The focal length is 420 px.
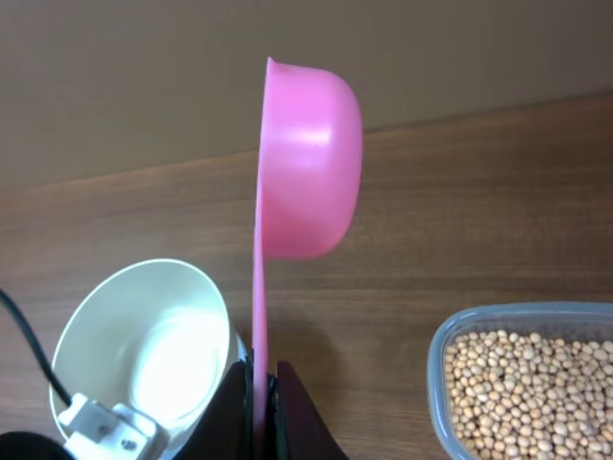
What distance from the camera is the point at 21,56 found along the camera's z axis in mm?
493

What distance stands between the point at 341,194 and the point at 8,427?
51.3 cm

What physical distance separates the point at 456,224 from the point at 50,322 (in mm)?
507

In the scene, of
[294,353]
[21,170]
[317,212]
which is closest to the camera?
[317,212]

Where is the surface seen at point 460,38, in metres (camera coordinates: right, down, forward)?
(0.160, -0.201, 0.452)

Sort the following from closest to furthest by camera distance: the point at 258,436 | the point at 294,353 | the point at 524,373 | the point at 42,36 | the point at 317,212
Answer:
the point at 258,436, the point at 317,212, the point at 524,373, the point at 294,353, the point at 42,36

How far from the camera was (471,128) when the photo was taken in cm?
51.6

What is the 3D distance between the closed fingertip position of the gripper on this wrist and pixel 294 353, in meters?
0.322

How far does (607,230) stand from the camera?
403mm

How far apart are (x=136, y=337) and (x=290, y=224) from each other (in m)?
0.337

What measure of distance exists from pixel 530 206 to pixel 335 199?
37.0cm

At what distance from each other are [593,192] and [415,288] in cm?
19.5

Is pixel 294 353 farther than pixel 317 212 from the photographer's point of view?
Yes

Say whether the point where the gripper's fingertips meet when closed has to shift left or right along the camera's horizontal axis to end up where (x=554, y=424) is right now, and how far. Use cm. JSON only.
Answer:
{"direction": "right", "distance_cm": 16.7}

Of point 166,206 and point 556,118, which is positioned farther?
point 166,206

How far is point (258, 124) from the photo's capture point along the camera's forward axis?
22.14 inches

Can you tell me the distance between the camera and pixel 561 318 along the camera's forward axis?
0.999ft

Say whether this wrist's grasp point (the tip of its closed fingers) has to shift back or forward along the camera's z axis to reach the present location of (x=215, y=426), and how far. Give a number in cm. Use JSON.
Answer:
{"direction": "back", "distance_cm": 3.1}

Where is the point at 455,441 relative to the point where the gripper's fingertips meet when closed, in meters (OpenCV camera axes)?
(0.103, 0.098, 0.175)

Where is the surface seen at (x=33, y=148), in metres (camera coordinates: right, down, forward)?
(-0.445, -0.133, 0.630)

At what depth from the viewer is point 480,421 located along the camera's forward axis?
11.11 inches

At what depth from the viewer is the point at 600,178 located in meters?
0.435

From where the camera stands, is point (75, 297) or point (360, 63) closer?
point (360, 63)

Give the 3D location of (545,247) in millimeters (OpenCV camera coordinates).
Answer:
(220, 16, 407)

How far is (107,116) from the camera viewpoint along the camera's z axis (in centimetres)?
56.5

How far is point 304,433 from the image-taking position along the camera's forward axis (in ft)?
0.204

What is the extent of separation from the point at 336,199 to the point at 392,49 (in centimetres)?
39.0
